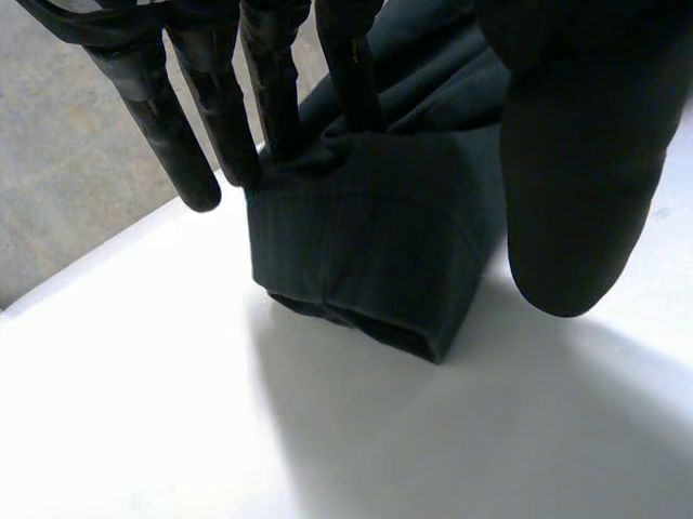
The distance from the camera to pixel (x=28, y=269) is 614 mm.
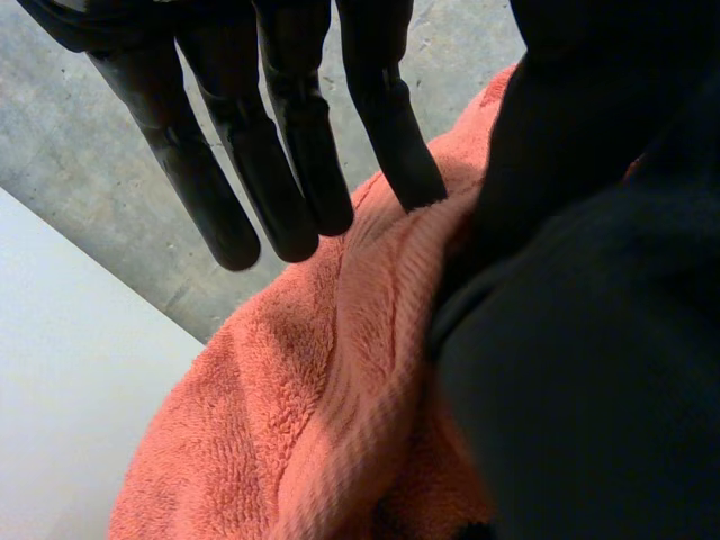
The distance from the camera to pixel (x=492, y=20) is 478 mm.
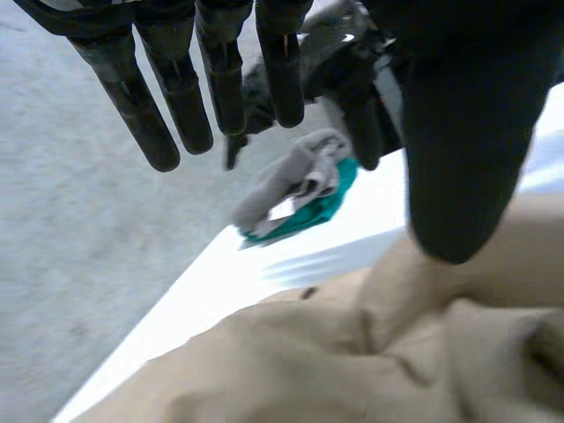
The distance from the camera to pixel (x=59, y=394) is 562 mm.
